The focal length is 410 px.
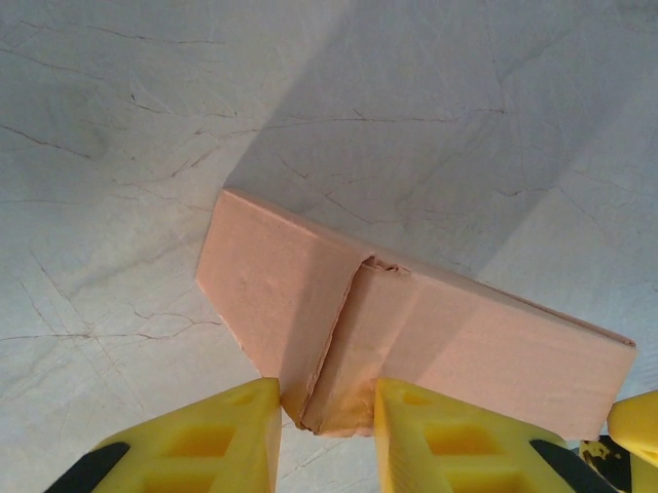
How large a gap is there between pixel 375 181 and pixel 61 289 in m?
0.14

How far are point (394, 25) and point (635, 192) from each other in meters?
0.28

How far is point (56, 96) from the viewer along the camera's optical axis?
0.13m

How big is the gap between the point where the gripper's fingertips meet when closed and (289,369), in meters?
0.01

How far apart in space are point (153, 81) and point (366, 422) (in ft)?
0.43

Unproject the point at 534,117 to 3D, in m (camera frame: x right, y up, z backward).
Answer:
(0.129, 0.080, -0.246)

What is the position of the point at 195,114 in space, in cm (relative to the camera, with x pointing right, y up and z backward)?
(-4.8, 5.1, -15.2)

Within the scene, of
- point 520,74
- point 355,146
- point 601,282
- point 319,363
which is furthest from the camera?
point 601,282

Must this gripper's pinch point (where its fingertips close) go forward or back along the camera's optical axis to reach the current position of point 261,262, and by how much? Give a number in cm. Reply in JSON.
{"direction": "forward", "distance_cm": 2.4}

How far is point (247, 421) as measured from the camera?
2.75 inches

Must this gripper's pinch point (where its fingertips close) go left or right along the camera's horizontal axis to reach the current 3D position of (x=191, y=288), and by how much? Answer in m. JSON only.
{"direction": "left", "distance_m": 0.056}

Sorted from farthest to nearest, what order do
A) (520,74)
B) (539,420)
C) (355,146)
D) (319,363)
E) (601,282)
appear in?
(601,282) → (520,74) → (355,146) → (539,420) → (319,363)

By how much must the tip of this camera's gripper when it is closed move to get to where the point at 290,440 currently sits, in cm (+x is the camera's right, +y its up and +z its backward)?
(-1.9, -6.9, -12.6)

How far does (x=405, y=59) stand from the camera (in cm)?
19.0

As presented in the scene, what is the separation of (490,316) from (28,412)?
0.17 meters

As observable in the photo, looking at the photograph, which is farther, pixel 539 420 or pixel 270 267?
pixel 539 420

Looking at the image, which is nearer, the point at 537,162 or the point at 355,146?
the point at 355,146

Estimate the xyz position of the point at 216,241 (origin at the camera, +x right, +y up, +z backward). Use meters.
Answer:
(-0.041, 0.002, -0.154)

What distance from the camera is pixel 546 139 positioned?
0.26 metres

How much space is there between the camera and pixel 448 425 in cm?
7.0

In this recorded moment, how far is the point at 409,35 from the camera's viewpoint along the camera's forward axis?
0.19 metres

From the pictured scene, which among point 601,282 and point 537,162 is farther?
point 601,282

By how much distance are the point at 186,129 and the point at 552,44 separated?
219 millimetres

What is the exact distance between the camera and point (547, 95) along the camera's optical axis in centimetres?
24.6

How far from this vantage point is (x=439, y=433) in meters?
0.07

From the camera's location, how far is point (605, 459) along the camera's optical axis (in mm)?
186

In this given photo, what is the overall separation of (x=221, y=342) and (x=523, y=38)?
22.9cm
